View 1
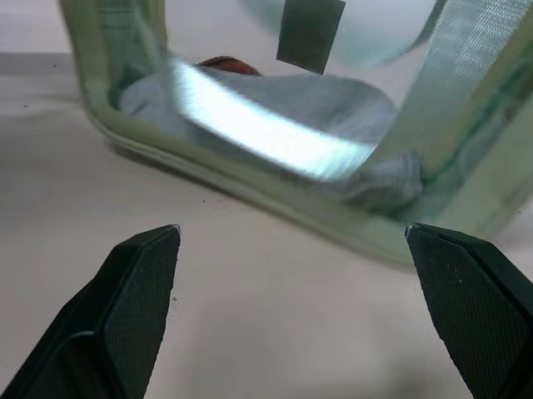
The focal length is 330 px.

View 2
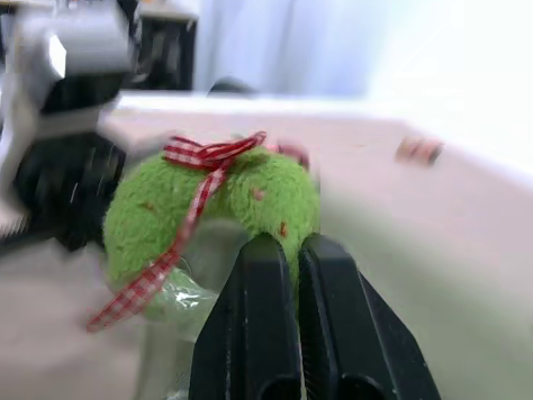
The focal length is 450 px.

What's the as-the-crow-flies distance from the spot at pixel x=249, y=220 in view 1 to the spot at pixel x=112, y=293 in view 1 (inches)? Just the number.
5.1
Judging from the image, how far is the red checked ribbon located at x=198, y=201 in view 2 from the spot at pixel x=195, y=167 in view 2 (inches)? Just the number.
0.3
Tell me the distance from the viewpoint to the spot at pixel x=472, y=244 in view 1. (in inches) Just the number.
3.0
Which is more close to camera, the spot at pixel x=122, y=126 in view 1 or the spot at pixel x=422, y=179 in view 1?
spot at pixel x=422, y=179 in view 1
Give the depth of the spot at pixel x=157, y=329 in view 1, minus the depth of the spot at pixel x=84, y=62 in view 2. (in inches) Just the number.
-3.6
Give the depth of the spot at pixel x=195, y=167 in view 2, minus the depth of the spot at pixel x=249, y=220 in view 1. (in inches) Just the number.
-3.2
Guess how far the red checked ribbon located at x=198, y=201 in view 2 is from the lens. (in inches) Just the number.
4.2
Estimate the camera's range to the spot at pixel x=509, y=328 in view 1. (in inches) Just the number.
2.4
